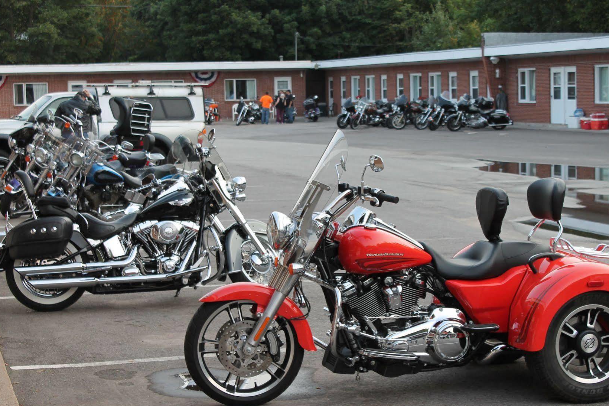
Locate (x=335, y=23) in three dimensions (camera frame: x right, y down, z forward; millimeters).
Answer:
(2394, -13712, 65257)

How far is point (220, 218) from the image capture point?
13249mm

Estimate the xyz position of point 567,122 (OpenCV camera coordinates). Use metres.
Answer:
(11.18, -3.44, 36.21)

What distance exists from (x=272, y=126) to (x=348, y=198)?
40.1 m

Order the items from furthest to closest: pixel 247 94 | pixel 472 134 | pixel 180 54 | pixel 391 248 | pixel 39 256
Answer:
1. pixel 180 54
2. pixel 247 94
3. pixel 472 134
4. pixel 39 256
5. pixel 391 248

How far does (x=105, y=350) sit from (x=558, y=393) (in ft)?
10.9

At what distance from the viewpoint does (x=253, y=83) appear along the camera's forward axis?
5483 cm

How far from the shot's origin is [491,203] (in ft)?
17.5

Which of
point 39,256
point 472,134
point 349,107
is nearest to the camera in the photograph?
point 39,256

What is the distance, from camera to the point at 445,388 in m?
5.48

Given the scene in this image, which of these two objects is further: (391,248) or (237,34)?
(237,34)

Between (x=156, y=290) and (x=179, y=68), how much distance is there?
45.7 meters

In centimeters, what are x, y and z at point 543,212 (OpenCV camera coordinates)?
(147, 6, 526)

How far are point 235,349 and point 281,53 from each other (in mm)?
60183

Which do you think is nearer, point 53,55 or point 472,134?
point 472,134

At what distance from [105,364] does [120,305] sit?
190cm

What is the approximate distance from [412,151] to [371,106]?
1564 centimetres

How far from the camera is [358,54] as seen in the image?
2598 inches

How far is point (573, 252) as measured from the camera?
5546 millimetres

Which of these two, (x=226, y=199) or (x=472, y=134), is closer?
(x=226, y=199)

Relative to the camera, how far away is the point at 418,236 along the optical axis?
11208mm

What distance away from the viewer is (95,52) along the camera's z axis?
73.3 metres

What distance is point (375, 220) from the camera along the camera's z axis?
513 cm
